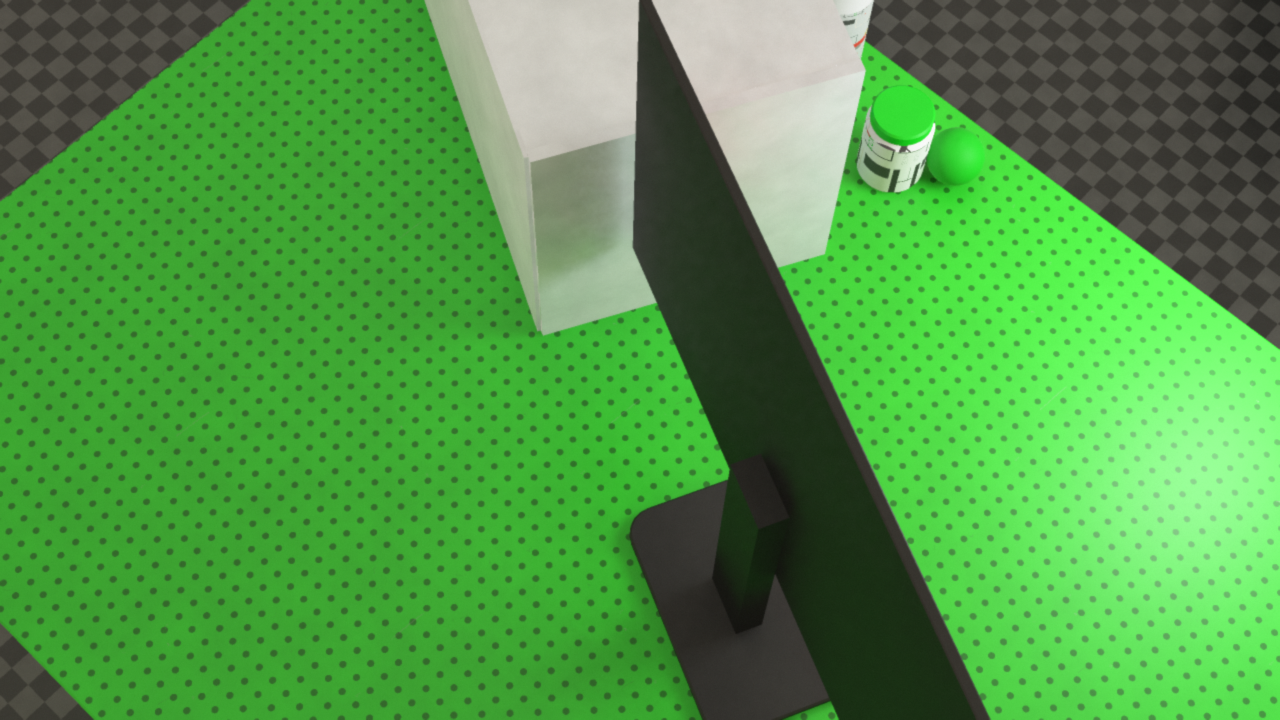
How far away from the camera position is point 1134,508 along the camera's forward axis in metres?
1.686

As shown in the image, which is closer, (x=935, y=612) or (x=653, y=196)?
(x=935, y=612)

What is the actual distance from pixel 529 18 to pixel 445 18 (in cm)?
25.2

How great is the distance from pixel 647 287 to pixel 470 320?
17.2 cm

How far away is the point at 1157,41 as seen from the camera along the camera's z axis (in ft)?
9.511

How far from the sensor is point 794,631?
1621 millimetres

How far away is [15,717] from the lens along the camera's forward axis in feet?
7.940

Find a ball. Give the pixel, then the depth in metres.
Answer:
(955, 156), 1.780 metres

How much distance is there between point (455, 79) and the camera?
6.001ft

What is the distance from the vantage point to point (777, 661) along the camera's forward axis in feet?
5.281

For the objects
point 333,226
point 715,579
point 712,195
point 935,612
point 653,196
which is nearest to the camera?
point 935,612

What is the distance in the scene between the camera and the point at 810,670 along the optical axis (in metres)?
1.607

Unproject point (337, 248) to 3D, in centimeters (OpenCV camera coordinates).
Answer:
(-29.1, -10.7, 178.6)

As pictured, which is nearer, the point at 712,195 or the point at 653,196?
the point at 712,195

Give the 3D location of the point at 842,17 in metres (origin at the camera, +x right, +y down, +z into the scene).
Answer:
(0.194, -0.328, 1.773)

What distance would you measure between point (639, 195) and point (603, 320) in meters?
0.254

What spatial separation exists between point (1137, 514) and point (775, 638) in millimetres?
355

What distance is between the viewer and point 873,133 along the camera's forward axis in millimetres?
1753
